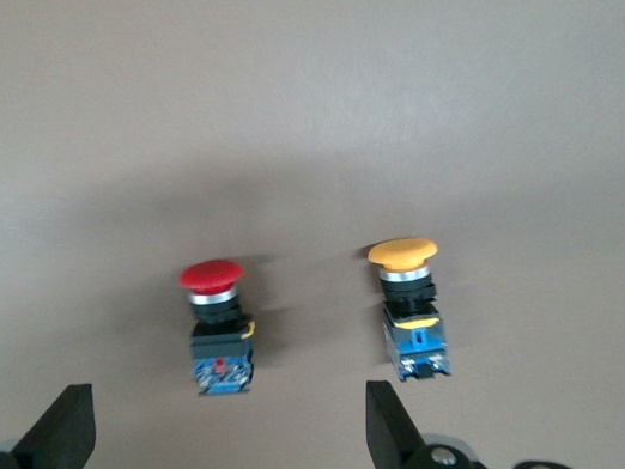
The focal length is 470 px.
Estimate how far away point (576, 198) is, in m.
0.27
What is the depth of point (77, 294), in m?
0.31
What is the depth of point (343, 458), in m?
0.31
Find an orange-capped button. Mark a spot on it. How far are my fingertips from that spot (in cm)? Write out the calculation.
Where the fingertips would meet: at (229, 390), depth ≈ 16.4 cm
Orange-capped button: at (410, 305), depth ≈ 26.3 cm
Forward = object depth − fingertip depth = 26.3 − 16.4 = 9.9 cm
Right of the fingertips ≈ 9.6 cm
Down from the fingertips ≈ -1.2 cm
Total distance = √(forward² + right² + down²) = √(9.9² + 9.6² + (-1.2)²) = 13.8 cm
